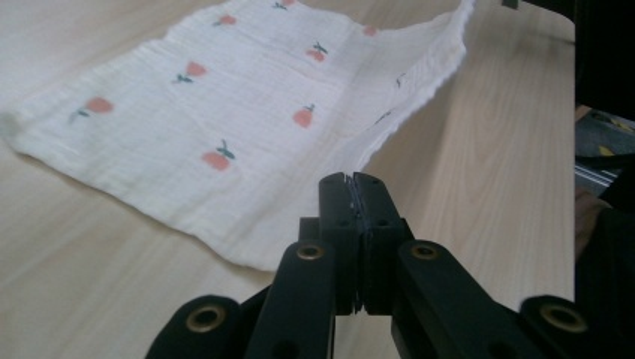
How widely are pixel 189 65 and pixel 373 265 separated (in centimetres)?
24.6

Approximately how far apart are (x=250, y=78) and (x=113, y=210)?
142mm

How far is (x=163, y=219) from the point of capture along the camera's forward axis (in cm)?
18.2

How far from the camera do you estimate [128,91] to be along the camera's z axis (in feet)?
0.77

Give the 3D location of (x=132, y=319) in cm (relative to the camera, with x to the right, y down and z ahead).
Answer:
(-8.6, 6.6, 15.1)

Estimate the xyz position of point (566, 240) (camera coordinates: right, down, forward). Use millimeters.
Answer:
(166, 41, 212)

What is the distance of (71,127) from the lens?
8.29 inches

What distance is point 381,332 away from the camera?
0.16 meters

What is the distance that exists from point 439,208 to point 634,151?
1.55m

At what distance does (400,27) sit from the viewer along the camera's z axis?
348mm

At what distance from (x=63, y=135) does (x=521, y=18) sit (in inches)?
19.63

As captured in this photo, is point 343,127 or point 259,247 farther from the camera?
point 343,127

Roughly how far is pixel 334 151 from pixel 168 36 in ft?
0.60

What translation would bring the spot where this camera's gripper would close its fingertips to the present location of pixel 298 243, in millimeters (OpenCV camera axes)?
(-15, 8, -37)

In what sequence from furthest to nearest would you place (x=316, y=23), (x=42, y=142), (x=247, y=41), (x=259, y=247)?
(x=316, y=23) → (x=247, y=41) → (x=42, y=142) → (x=259, y=247)

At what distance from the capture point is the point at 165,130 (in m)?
0.22

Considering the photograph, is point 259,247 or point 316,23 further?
point 316,23

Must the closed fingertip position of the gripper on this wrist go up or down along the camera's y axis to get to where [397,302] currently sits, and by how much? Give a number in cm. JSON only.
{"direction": "down", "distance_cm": 2.2}

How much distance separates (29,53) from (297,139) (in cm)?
21.6

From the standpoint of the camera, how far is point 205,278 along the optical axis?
167 millimetres

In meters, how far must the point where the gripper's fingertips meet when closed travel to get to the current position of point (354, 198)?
0.01

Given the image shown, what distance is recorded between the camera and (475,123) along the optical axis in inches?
10.63

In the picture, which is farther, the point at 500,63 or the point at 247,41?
the point at 500,63

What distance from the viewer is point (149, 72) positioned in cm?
25.1

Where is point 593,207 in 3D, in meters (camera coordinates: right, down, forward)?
(0.267, 0.027, 0.309)

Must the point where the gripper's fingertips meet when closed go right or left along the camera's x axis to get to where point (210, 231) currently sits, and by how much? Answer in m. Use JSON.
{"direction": "left", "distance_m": 0.070}

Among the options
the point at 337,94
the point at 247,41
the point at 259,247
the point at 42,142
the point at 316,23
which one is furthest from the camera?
the point at 316,23
